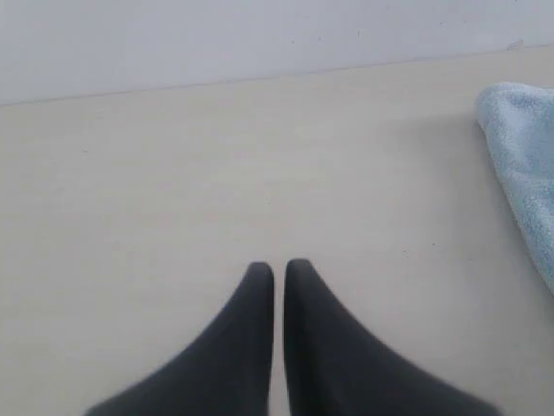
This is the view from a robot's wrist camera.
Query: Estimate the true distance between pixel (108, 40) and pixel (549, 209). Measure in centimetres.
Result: 50.0 centimetres
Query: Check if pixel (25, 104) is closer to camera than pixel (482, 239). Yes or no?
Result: no
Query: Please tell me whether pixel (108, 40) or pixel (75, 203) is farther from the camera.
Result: pixel (108, 40)
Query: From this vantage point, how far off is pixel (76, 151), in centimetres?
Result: 52.8 centimetres
